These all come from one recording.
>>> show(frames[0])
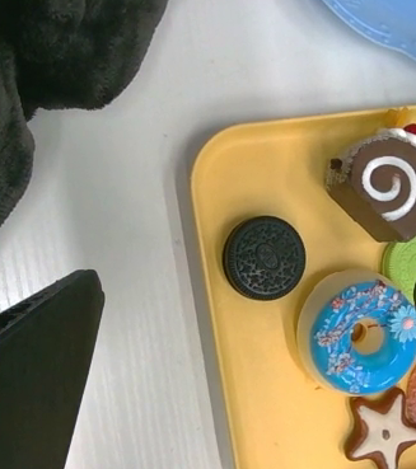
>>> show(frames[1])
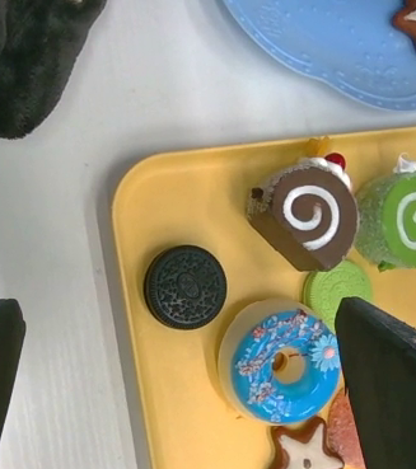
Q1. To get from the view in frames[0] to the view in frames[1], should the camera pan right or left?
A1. Right

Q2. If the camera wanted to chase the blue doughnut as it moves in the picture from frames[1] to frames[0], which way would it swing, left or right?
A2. Right

